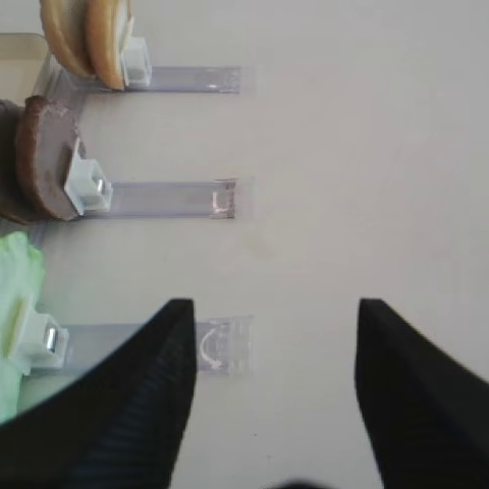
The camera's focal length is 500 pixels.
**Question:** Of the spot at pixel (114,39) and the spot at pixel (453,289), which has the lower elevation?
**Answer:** spot at pixel (453,289)

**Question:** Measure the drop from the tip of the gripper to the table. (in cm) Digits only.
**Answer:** 21.3

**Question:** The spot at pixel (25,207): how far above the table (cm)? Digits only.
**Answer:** 3.7

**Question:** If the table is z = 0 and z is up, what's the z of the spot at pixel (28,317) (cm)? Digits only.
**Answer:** 4.0

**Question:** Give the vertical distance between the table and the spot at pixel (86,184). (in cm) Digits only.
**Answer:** 3.5

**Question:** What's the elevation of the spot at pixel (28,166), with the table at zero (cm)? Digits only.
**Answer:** 8.3

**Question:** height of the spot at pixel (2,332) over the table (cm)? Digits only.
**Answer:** 5.5

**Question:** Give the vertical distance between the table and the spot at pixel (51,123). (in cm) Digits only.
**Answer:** 7.9

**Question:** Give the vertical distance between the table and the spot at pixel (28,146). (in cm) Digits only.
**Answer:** 8.9

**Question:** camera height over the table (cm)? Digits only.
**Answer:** 32.9

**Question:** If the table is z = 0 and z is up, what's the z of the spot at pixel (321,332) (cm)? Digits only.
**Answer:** 0.0

